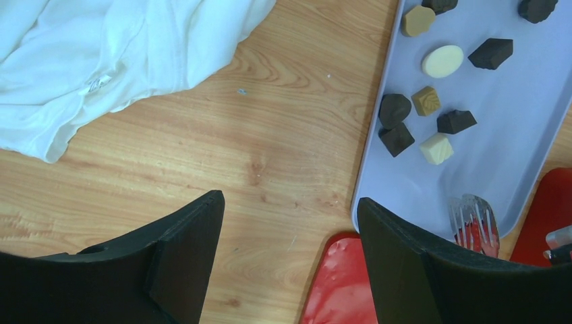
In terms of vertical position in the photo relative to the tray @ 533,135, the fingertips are further down.
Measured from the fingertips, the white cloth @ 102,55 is 0.166 m away.
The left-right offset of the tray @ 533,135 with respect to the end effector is 0.277 m to the right.
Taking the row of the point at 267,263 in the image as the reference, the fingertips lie above it.
